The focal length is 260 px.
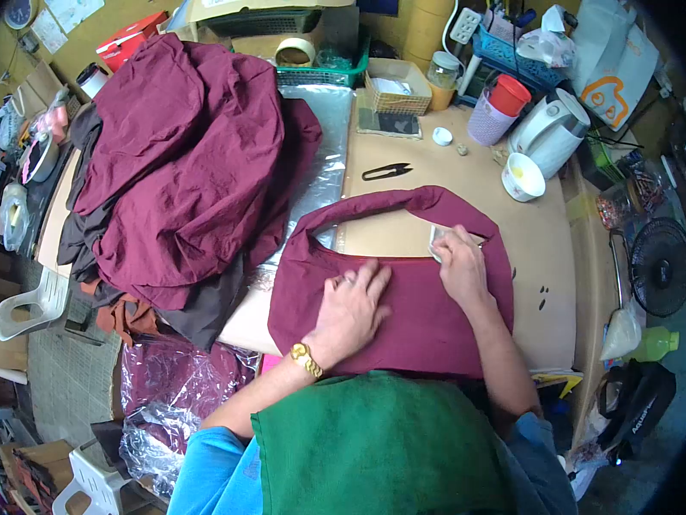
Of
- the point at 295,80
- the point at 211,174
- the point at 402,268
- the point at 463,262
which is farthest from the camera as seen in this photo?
the point at 295,80

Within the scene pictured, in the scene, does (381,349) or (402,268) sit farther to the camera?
(402,268)

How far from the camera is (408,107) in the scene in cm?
49.3

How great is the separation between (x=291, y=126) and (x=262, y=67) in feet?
0.35

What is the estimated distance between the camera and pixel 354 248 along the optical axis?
432 mm

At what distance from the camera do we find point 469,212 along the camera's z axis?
0.42 m

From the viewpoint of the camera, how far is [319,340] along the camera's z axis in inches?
12.62

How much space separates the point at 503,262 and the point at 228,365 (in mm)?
558

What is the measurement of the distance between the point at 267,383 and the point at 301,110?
1.334ft

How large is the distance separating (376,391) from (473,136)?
0.55 metres

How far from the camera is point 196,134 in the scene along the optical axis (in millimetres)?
305

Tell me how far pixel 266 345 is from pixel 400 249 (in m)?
0.26

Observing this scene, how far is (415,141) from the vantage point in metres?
0.50

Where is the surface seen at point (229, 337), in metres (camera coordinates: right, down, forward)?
(-0.183, 0.129, 0.385)

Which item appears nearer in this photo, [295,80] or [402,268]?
[402,268]

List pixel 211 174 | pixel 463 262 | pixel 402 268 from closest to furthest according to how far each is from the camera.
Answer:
pixel 211 174
pixel 463 262
pixel 402 268

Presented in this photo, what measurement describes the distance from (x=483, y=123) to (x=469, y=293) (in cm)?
37.7

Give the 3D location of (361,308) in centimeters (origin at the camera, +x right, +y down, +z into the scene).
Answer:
(2.5, 6.7, 34.6)

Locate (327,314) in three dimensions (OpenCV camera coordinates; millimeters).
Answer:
(-21, 76, 348)

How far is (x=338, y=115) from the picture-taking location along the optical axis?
480 mm

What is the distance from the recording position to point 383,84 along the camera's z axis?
52.0 centimetres

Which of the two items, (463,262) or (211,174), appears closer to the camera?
(211,174)

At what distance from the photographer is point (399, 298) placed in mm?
400
